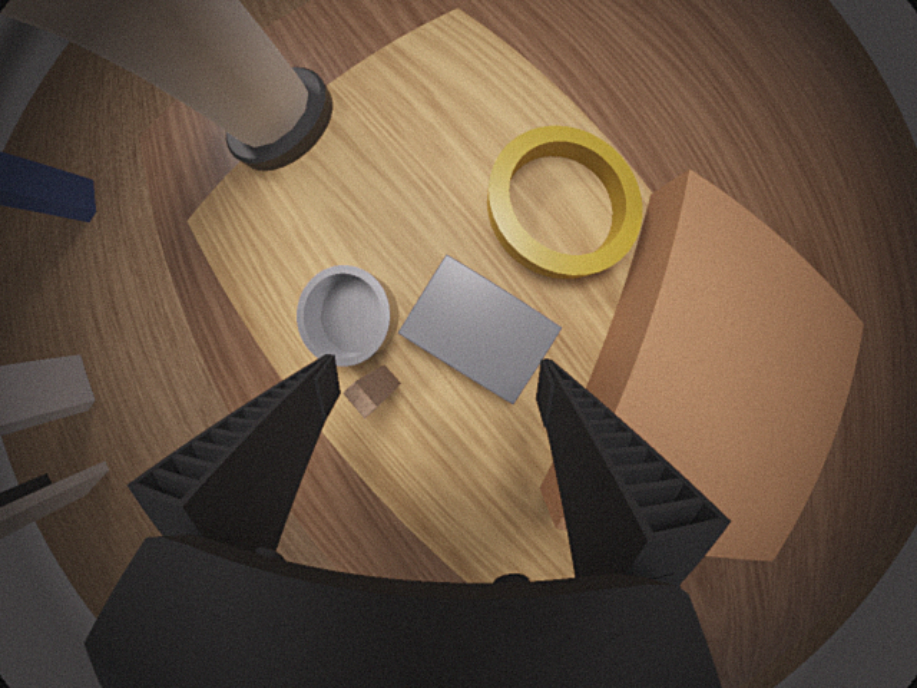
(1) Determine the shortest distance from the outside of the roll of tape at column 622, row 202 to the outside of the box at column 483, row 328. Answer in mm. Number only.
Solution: 23
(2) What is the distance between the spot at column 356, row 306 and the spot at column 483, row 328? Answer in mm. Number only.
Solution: 84
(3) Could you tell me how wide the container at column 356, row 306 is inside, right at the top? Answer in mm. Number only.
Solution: 49
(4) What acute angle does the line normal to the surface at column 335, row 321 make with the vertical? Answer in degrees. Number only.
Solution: 0
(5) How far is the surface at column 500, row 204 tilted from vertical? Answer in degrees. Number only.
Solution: 89
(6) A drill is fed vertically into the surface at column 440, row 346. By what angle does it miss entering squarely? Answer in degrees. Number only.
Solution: 0
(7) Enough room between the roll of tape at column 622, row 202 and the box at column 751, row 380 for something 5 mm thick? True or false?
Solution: True
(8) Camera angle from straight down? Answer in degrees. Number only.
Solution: 5
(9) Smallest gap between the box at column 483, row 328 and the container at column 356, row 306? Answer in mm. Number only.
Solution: 5
